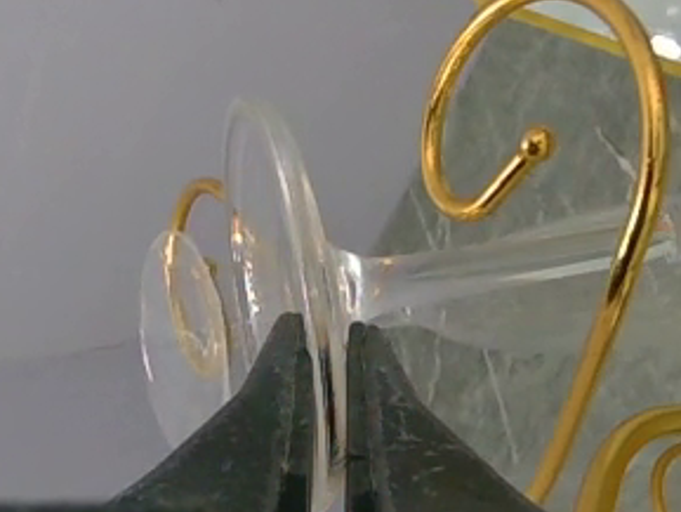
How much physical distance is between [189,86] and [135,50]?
4.7 centimetres

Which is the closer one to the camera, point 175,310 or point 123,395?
point 175,310

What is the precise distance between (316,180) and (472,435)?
220 millimetres

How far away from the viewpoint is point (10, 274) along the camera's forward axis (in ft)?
2.031

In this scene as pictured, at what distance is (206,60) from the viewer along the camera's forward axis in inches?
21.89

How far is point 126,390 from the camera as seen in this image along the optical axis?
0.701 metres

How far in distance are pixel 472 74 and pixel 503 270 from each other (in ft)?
1.674

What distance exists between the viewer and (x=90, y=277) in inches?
25.86

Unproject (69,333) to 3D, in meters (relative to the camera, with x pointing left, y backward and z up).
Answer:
(0.202, -0.692, -0.058)

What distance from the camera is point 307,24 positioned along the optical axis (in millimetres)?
567

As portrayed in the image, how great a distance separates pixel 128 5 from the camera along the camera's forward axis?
0.505 meters

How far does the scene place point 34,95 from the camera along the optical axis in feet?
1.711

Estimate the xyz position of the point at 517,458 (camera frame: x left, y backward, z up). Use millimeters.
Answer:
(-123, -647, -140)

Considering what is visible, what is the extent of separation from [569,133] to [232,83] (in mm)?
215

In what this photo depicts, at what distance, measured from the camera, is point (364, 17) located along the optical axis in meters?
0.581

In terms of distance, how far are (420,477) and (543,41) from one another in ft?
1.782

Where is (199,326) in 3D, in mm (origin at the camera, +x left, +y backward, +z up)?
(37, -243, -18)

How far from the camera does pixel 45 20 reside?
48.9 cm

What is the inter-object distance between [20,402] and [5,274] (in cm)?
10.3
